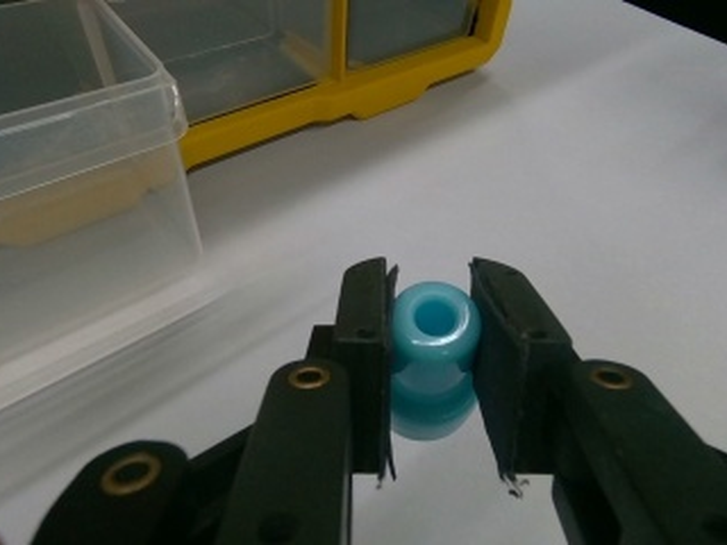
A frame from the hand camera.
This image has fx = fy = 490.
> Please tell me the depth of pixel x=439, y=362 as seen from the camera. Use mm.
It's 81 millimeters away.
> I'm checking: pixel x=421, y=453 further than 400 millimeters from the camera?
no
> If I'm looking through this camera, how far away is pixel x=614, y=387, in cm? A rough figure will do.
Roughly 6 centimeters from the viewpoint.
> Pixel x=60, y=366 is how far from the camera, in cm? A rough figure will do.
Depth: 19 centimeters.
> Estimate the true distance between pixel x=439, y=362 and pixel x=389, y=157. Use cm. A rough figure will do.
Around 22 centimeters.
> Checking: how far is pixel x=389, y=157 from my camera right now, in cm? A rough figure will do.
About 28 centimeters.
